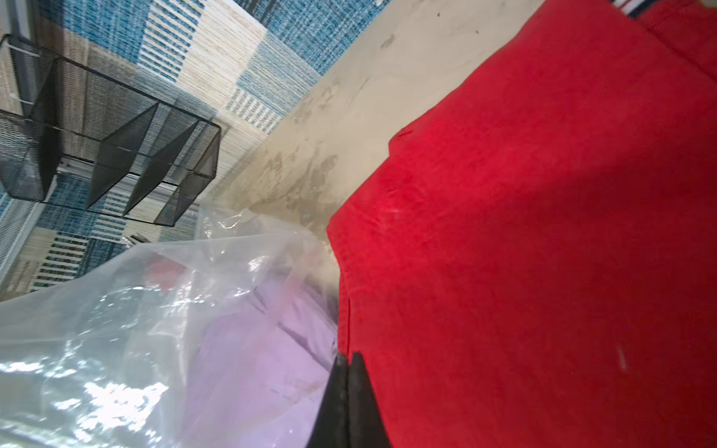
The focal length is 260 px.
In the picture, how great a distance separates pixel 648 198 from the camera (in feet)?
0.377

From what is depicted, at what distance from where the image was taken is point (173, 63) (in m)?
0.459

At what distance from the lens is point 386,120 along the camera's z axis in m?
0.319

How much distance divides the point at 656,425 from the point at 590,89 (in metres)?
0.140

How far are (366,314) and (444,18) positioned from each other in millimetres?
309

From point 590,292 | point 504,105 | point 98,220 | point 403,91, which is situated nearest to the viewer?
point 590,292

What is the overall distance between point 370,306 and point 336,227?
83mm

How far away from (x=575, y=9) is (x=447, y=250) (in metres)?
0.153

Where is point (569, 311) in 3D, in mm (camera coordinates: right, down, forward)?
(91, 35, 119)

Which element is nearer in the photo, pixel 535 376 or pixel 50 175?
pixel 535 376

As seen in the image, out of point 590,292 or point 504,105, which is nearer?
point 590,292

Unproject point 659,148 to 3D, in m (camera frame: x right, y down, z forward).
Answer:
(0.130, -0.031, 0.119)

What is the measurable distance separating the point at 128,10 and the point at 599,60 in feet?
1.898

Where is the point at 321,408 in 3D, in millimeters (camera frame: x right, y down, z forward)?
(-10, 46, 71)

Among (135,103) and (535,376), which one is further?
(135,103)

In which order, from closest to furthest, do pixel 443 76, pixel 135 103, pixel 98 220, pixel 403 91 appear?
pixel 443 76 < pixel 403 91 < pixel 135 103 < pixel 98 220

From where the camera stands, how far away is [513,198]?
0.154 meters

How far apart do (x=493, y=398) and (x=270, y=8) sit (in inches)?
19.87

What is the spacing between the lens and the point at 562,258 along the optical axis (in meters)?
0.127

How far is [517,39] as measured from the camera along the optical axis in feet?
0.604

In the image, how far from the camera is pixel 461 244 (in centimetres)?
16.7

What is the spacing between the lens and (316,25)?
0.415 meters

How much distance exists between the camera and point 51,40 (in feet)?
1.333
